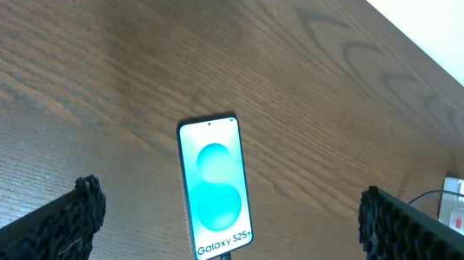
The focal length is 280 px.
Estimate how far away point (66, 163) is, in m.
0.263
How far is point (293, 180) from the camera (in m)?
0.386
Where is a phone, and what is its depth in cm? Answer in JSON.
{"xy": [209, 136], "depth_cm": 32.3}
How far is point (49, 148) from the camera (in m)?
0.258
